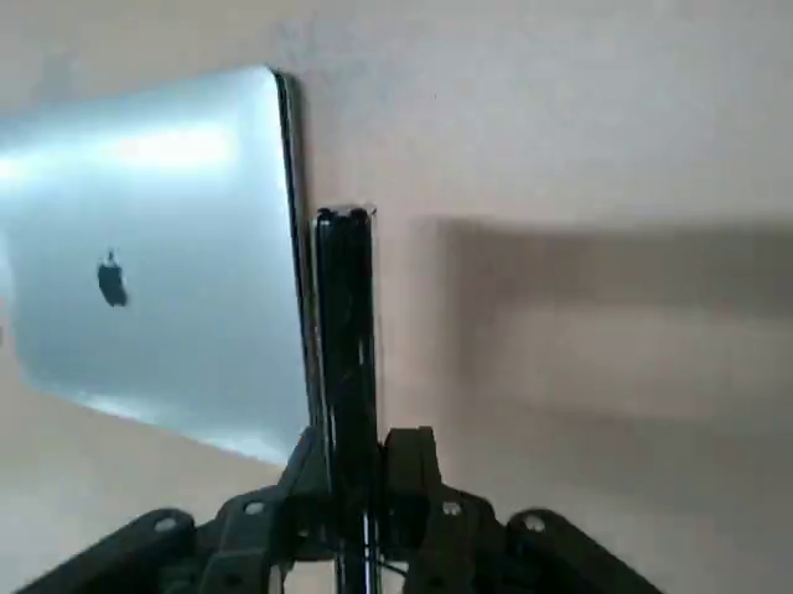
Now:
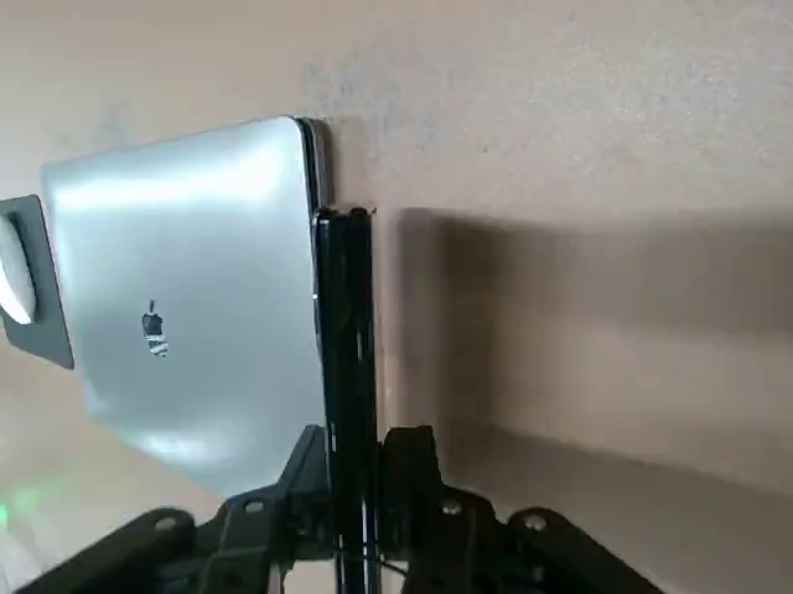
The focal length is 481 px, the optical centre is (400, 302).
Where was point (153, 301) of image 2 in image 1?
[111, 250]
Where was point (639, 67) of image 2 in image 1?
[553, 36]
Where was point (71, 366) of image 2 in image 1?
[3, 336]
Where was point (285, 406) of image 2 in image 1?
[255, 339]
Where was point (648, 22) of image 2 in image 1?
[559, 2]
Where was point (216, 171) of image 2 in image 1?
[184, 123]
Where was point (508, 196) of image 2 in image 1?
[454, 139]
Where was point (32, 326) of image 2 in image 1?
out of view
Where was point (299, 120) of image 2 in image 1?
[271, 75]
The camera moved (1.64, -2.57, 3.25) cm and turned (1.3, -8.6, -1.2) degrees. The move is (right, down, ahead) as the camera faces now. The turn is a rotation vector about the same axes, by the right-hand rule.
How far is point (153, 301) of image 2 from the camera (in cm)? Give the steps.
In image 1: (111, 250)
Lens distortion: small
Without the rotation = (111, 250) rotated by (-1.3, 8.6, 1.2) degrees = (203, 260)
Shift in x = 203 - 153 = 50 px
Pixels from centre = 203 - 400 = -197 px
Depth = (focal length * move right - pixels from centre * move ahead) / shift = (481 * 1.64 - (-197) * 3.25) / 50 = (788.84 - (-640.25)) / 50 = 1429.09 / 50 = 28.6 cm
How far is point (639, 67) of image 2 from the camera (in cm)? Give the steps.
In image 1: (553, 36)
Lens distortion: small
Without the rotation = (553, 36) rotated by (-1.3, 8.6, 1.2) degrees = (640, 38)
Shift in y = 38 - 67 = -29 px
Pixels from centre = 38 - 302 = -264 px
Depth = (focal length * move down - pixels from centre * move ahead) / shift = (481 * (-2.57) - (-264) * 3.25) / (-29) = (-1236.17 - (-858)) / (-29) = -378.17 / (-29) = 13.0 cm
